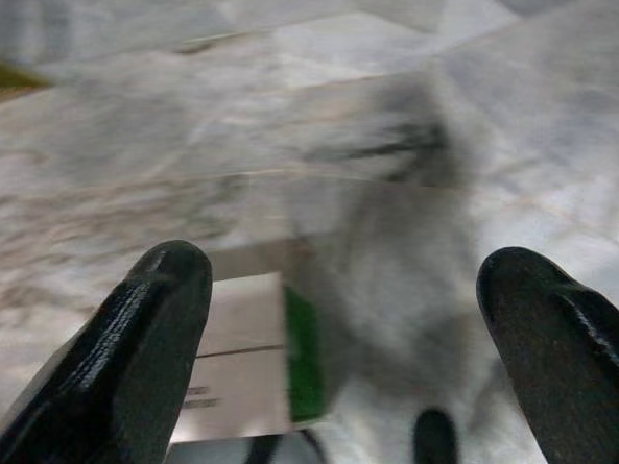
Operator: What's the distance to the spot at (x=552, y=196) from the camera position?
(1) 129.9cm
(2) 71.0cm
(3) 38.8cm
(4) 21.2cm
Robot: 2
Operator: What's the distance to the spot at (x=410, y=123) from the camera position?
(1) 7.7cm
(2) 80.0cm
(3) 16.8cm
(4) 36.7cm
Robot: 2
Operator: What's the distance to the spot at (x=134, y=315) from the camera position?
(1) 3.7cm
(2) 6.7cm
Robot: 2
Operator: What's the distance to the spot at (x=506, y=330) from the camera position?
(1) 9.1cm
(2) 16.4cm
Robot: 1
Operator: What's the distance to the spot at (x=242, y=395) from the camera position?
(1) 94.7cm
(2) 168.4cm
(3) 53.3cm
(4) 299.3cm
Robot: 3
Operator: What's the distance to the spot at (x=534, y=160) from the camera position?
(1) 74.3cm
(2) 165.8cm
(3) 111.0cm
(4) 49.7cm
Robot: 1
